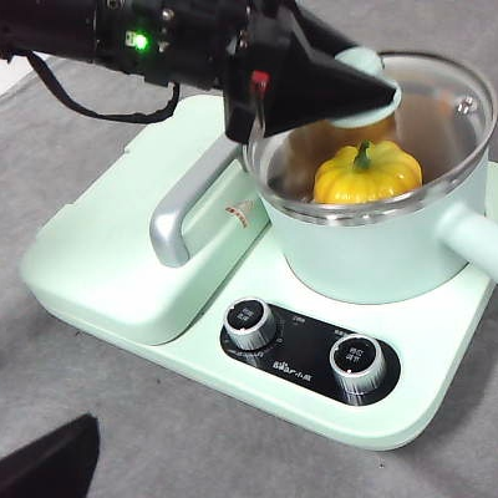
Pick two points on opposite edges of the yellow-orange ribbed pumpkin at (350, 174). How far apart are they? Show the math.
Physical size: about 7.7 cm
Endpoints: (313, 180), (419, 163)
Size in pixels = sqrt((419 - 313)^2 + (180 - 163)^2) = 107 px
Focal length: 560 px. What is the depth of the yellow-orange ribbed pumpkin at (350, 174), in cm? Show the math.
Depth = focal length * physical size / size in pixels = 560 * 7.7 / 107 = 40.3 cm
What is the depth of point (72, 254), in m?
0.451
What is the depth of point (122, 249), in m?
0.438
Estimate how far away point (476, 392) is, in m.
0.389
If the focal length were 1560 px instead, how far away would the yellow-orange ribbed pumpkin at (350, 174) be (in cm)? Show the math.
Depth = focal length * physical size / size in pixels = 1560 * 7.7 / 107 = 112.3 cm
